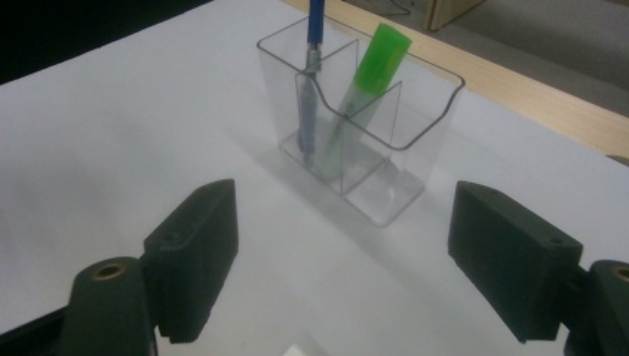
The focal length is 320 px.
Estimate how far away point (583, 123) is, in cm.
32.9
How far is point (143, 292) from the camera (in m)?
0.06
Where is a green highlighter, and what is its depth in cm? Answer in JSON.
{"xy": [389, 45], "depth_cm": 19.8}
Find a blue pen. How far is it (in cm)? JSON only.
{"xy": [306, 98], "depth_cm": 21.1}
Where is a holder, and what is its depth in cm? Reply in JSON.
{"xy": [365, 150], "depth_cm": 19.6}
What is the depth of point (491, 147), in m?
0.29
